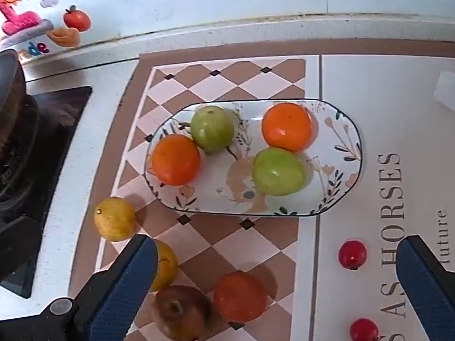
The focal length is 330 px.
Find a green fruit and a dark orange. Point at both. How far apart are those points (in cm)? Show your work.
Green fruit: at (278, 172), depth ≈ 34.9 cm
Dark orange: at (287, 125), depth ≈ 37.5 cm
Offset in the image plane ≈ 5.4 cm
Depth offset = 37.5 - 34.9 = 2.6 cm
Straight-line distance = √(offset in the image plane² + depth offset²) = √(5.4² + 2.6²) = 6.0 cm
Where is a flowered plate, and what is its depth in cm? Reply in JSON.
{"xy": [223, 187], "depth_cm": 40.1}
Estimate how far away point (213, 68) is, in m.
0.51
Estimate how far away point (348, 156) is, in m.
0.39
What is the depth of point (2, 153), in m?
0.36
